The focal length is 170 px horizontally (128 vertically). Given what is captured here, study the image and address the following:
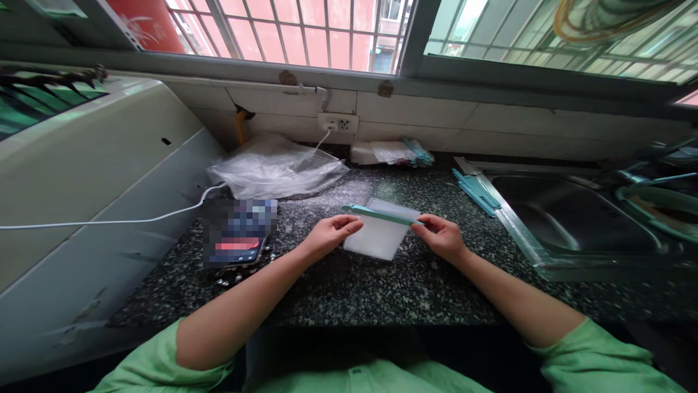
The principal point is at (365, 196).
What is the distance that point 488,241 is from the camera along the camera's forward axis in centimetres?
36.6

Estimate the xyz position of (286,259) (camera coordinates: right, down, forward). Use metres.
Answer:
(-0.111, 0.117, 0.242)

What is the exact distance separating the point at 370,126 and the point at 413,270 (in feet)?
1.748

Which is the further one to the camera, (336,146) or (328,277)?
(336,146)

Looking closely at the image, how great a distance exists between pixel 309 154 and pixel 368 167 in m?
0.169

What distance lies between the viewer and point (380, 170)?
51.1 cm

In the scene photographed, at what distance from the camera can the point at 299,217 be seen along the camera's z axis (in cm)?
36.7

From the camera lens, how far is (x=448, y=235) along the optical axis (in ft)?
0.893

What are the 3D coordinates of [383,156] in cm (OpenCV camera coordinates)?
(5.0, -14.9, 47.9)

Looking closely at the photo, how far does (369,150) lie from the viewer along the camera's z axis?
485 millimetres

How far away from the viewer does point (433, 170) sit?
0.537 metres

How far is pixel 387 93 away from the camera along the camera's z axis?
17.46 inches

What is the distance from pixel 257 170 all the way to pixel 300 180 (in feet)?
0.405

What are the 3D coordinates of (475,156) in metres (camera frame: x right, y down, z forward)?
(0.395, -0.189, 0.614)

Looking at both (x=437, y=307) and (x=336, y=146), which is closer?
(x=437, y=307)

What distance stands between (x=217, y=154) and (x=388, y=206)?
1.672ft

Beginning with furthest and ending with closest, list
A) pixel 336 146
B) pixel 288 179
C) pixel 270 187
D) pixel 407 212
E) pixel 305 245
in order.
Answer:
1. pixel 336 146
2. pixel 288 179
3. pixel 270 187
4. pixel 407 212
5. pixel 305 245

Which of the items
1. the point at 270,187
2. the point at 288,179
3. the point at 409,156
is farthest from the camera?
the point at 409,156

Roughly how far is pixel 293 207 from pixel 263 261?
148 mm

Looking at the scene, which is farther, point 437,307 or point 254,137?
point 254,137

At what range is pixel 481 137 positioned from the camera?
1.851 ft

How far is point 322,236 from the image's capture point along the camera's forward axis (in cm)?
25.1

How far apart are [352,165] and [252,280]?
41.6cm
